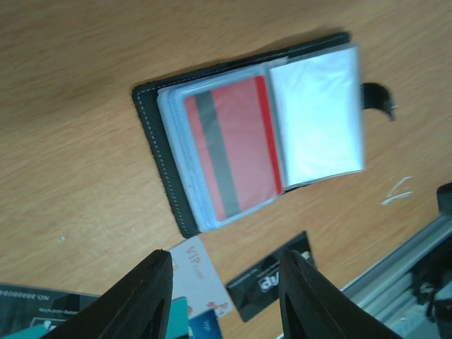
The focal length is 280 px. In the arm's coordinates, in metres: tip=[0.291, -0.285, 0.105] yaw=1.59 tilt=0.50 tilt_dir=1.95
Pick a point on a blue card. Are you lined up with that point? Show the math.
Blue card: pixel (205, 328)
Where the gripper would land: (160, 185)
Offset right in the picture ≈ 0.030 m
Offset up in the picture ≈ -0.131 m
Picture right, in the arm's axes = (cos(yaw), sin(yaw)) = (cos(1.59), sin(1.59)) = (-0.019, 1.000)
Picture up, in the arm's axes = (-sin(yaw), cos(yaw)) = (-1.000, -0.019)
Move = offset right × picture right + offset up × picture up = 0.030 × (-0.019, 1.000) + (-0.131) × (-1.000, -0.019) = (0.130, 0.032) m
New position = tip + move = (0.291, -0.285) + (0.130, 0.032) = (0.421, -0.253) m
Distance to move = √(0.130² + 0.032²) = 0.134 m
Lined up (within 0.02 m)? 0.134 ≥ 0.02, so no
